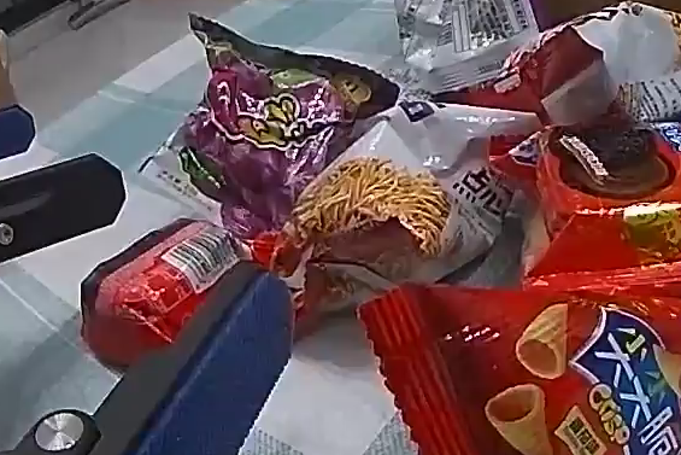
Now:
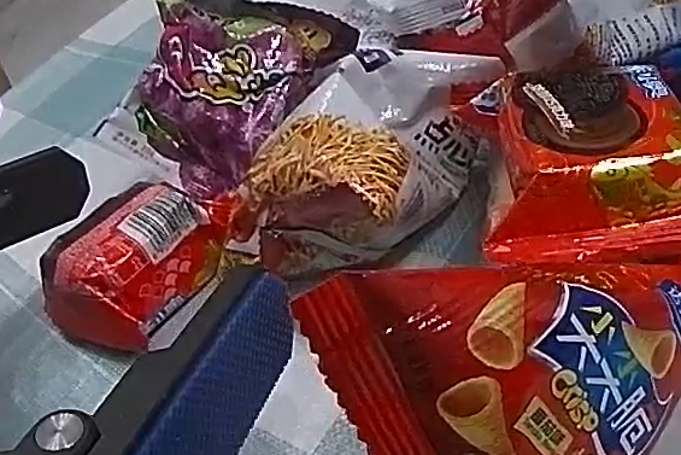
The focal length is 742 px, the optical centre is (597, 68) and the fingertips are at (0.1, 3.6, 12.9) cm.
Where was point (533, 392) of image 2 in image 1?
[572, 402]
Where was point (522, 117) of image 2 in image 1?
[559, 165]
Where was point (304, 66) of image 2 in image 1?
[346, 118]
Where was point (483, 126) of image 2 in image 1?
[520, 176]
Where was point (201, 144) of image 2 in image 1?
[244, 186]
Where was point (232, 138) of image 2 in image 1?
[275, 181]
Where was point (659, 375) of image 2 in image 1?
out of view
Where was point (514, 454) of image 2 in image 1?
out of view
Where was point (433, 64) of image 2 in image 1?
[473, 117]
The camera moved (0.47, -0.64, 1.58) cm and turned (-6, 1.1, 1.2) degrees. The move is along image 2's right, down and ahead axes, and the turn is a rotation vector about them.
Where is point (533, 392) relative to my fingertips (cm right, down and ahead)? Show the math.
Same point in image 1: (572, 402)
Lens distortion: noticeable, but triangulation still works here
With the camera's turn undone = (572, 402) rotated by (6, -1.1, -1.2) degrees = (565, 313)
Shift in y = 313 - 392 = -79 px
Pixels from centre = 313 - 68 = 245 px
Depth = (focal length × move down - pixels from centre × move ahead) / shift = (742 × (-0.64) - 245 × 1.58) / (-79) = (-474.88 - 387.1) / (-79) = -861.98 / (-79) = 10.9 cm
Right of the camera ≈ -1.0 cm
Down from the camera ≈ 5.1 cm
Offset = (right, down, depth) - fingertips = (-1.0, 5.1, 10.9) - (0.1, 3.6, 12.9) = (-1.1, 1.5, -2.0) cm
Between the fingers? yes
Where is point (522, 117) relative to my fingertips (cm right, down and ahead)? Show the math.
Same point in image 1: (559, 165)
Lens distortion: small
With the camera's turn undone = (559, 165) rotated by (6, -1.1, -1.2) degrees = (546, 88)
Shift in y = 88 - 117 = -29 px
Pixels from centre = 88 - 68 = 20 px
Depth = (focal length × move down - pixels from centre × move ahead) / shift = (742 × (-0.64) - 20 × 1.58) / (-29) = (-474.88 - 31.6) / (-29) = -506.48 / (-29) = 17.5 cm
Right of the camera = (x - centre x) × depth / focal length = (522 - 597) × 17.5 / 742 = -1.8 cm
Down from the camera = (y - centre y) × depth / focal length = (117 - 68) × 17.5 / 742 = 1.2 cm
Offset = (right, down, depth) - fingertips = (-1.8, 1.2, 17.5) - (0.1, 3.6, 12.9) = (-1.9, -2.4, 4.6) cm
Between the fingers? no
